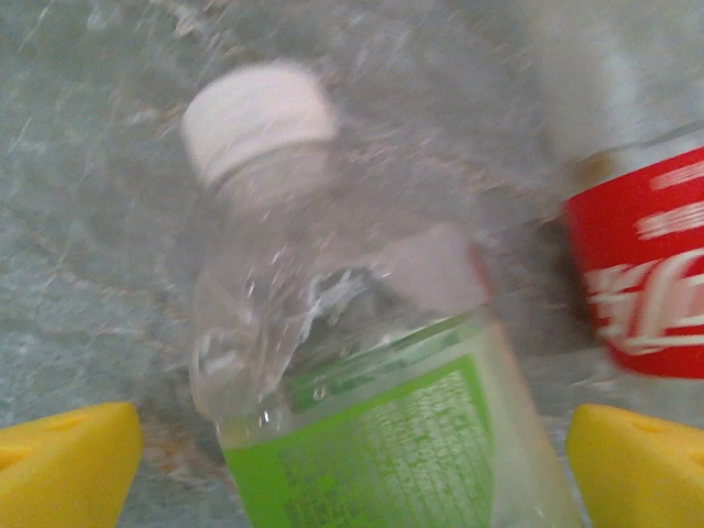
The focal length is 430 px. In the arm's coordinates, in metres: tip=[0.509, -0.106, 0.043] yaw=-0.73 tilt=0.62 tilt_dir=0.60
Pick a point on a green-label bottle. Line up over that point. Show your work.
Green-label bottle: at (362, 419)
Going straight down, the gripper lands at: (352, 425)
Error right in the picture: about -0.003 m
Error up in the picture: about 0.008 m
Picture right, in the arm's axes = (cos(yaw), sin(yaw)) = (cos(-0.73), sin(-0.73)) = (0.745, -0.667)
Picture up, in the arm's axes = (-sin(yaw), cos(yaw)) = (0.667, 0.745)
Move = error right * picture right + error up * picture up = -0.003 * (0.745, -0.667) + 0.008 * (0.667, 0.745) = (0.003, 0.008) m
Target = tip + move = (0.509, -0.106) + (0.003, 0.008) = (0.512, -0.098) m
Distance to move = sqrt(0.003^2 + 0.008^2) = 0.009 m
Lined up before the move (within 0.02 m)? 0.009 < 0.02, so yes
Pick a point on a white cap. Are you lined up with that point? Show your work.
White cap: at (260, 114)
Going straight down, the gripper lands at: (352, 425)
Error right in the picture: about -0.020 m
Error up in the picture: about 0.061 m
Picture right, in the arm's axes = (cos(yaw), sin(yaw)) = (cos(-0.73), sin(-0.73)) = (0.745, -0.667)
Picture up, in the arm's axes = (-sin(yaw), cos(yaw)) = (0.667, 0.745)
Move = error right * picture right + error up * picture up = -0.020 * (0.745, -0.667) + 0.061 * (0.667, 0.745) = (0.026, 0.059) m
Target = tip + move = (0.509, -0.106) + (0.026, 0.059) = (0.535, -0.047) m
Distance to move = sqrt(0.026^2 + 0.059^2) = 0.064 m
Lined up (within 0.02 m)? 0.064 >= 0.02, so no
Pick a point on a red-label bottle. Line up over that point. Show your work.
Red-label bottle: at (650, 264)
Going straight down, the gripper lands at: (352, 425)
Error right in the picture: about 0.051 m
Error up in the picture: about 0.032 m
Picture right, in the arm's axes = (cos(yaw), sin(yaw)) = (cos(-0.73), sin(-0.73)) = (0.745, -0.667)
Picture up, in the arm's axes = (-sin(yaw), cos(yaw)) = (0.667, 0.745)
Move = error right * picture right + error up * picture up = 0.051 * (0.745, -0.667) + 0.032 * (0.667, 0.745) = (0.059, -0.010) m
Target = tip + move = (0.509, -0.106) + (0.059, -0.010) = (0.568, -0.116) m
Distance to move = sqrt(0.059^2 + (-0.010)^2) = 0.060 m
Lined up before the move (within 0.02 m)? 0.060 >= 0.02, so no
